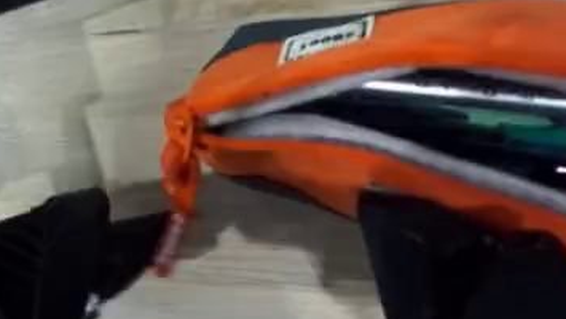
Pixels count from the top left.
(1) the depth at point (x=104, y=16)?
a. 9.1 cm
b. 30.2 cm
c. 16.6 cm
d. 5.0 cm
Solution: b.
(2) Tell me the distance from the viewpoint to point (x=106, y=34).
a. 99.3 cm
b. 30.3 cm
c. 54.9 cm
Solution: b.
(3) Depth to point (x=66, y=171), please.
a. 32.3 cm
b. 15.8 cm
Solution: a.
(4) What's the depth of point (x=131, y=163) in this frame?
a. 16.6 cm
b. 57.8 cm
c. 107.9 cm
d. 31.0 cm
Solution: d.
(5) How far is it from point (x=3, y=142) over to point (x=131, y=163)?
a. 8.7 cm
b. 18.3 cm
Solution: a.
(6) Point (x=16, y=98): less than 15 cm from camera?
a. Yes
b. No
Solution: b.
